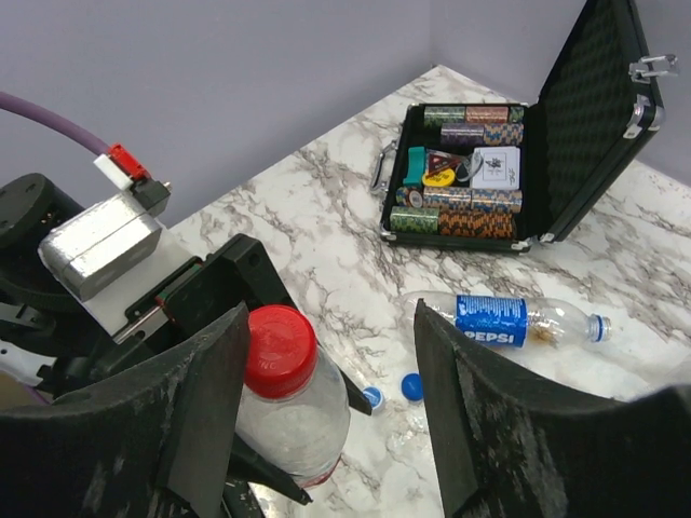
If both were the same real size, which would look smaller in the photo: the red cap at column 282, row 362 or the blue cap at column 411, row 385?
The blue cap.

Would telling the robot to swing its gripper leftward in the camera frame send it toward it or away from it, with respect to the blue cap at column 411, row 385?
Away from it.

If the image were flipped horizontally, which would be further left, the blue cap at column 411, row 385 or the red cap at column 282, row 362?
The blue cap.

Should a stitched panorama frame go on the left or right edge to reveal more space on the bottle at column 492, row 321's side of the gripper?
Right.

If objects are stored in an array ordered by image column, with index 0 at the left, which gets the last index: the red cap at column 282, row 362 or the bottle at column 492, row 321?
The bottle.

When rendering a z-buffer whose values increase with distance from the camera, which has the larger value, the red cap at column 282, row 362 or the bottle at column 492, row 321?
The bottle.

